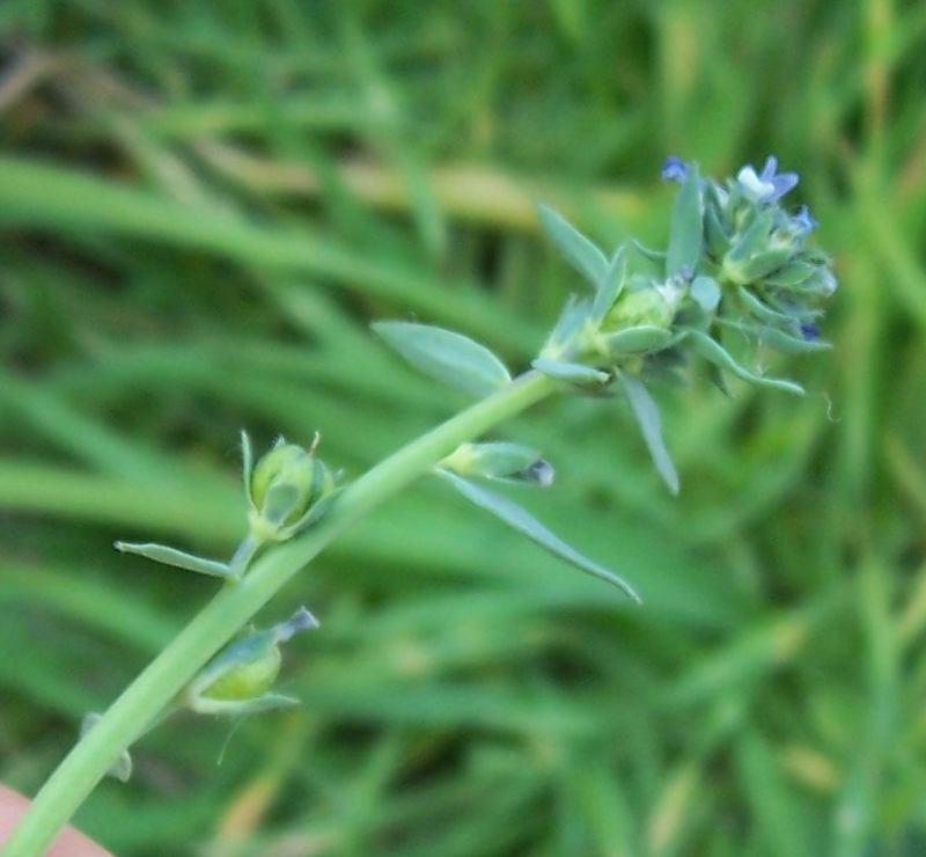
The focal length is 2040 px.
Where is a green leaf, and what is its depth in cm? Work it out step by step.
Location: (535, 530)
Edges: (440, 470), (639, 598)
Apparent size = sqrt((639 - 440)^2 + (598 - 470)^2) = 237 px
Physical size: about 1.3 cm
Depth = focal length * physical size / apparent size = 2040 * 1.3 / 237 = 11.2 cm
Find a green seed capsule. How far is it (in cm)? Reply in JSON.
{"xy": [286, 490], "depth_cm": 10.7}
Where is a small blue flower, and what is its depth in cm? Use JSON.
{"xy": [766, 181], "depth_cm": 11.2}
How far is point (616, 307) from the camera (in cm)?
11.0
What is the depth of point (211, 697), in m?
0.109
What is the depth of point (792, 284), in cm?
11.0
